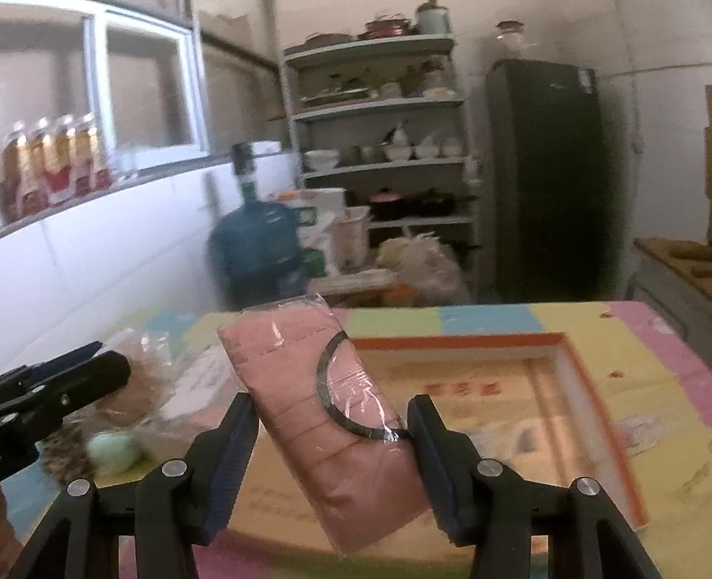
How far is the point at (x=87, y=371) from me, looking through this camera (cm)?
11.4 centimetres
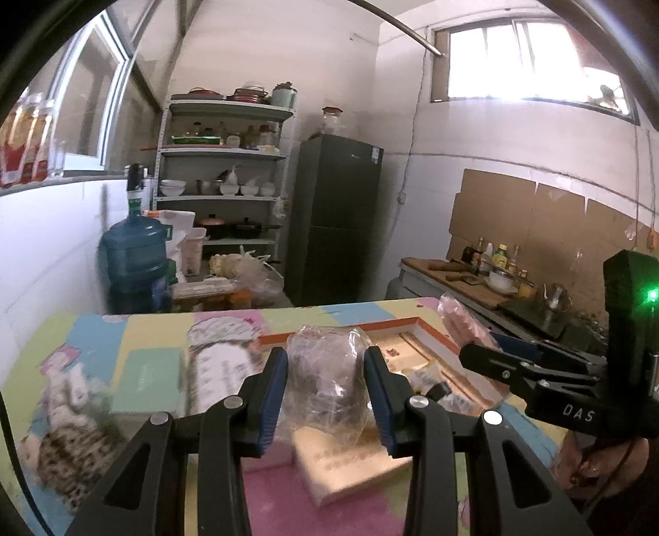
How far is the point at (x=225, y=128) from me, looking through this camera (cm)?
168.4 centimetres
